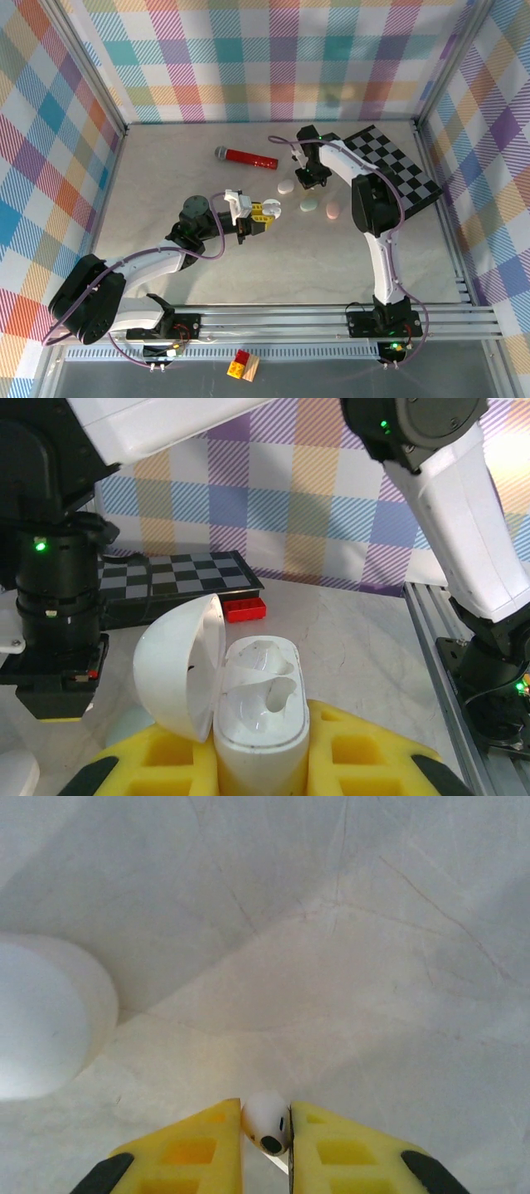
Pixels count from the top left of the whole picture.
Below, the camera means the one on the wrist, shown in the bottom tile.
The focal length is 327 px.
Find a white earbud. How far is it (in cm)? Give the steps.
Location: (265, 1122)
Edge pixels: (265, 1091), (265, 1152)
Span in pixels = 1152 - 1091 = 61 px
Actual span ≈ 1.5 cm
Distance from the camera = focal length × actual span / span in pixels = 327 × 1.5 / 61 = 8.0 cm
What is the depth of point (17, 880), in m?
0.089
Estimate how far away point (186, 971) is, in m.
0.098
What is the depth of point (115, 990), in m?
0.099
